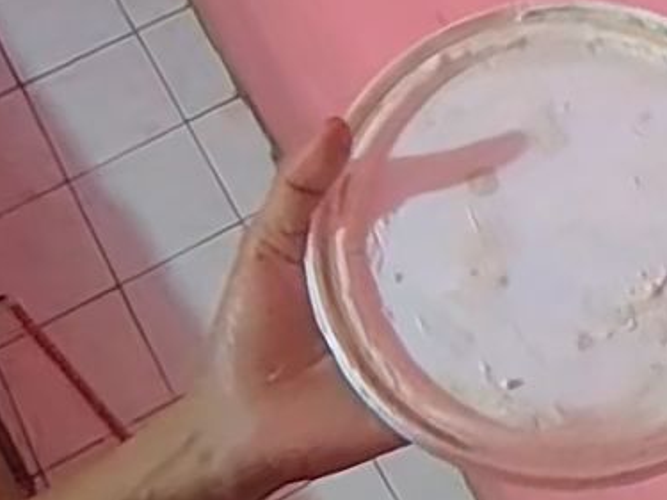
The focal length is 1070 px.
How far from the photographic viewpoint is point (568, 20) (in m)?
0.399

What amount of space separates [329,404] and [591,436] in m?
0.091

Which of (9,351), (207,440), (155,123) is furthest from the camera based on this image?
(155,123)

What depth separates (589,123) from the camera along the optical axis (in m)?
0.386

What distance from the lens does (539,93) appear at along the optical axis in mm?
396

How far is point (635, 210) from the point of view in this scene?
370 mm

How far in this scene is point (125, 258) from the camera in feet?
8.886

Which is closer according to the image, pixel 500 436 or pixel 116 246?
pixel 500 436

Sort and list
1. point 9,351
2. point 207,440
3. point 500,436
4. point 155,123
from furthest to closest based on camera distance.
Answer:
point 155,123 → point 9,351 → point 207,440 → point 500,436

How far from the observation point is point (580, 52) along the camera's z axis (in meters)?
0.397

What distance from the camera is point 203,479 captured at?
0.400 meters

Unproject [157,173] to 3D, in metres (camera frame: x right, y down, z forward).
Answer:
(-0.424, -0.186, 2.674)

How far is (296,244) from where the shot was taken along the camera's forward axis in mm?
383

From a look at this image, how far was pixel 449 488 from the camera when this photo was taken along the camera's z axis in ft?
6.953

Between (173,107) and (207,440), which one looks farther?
(173,107)

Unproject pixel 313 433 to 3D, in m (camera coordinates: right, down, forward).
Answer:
(-0.007, 0.064, 0.379)

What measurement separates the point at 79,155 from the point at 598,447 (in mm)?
2453

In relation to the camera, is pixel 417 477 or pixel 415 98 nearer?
pixel 415 98

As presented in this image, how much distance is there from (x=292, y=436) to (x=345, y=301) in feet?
0.169

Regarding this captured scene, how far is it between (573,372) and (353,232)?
0.093 meters

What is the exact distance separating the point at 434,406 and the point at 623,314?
0.238 feet

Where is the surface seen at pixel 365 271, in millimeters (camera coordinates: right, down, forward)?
(12, 8, 382)

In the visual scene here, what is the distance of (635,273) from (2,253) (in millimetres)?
2357
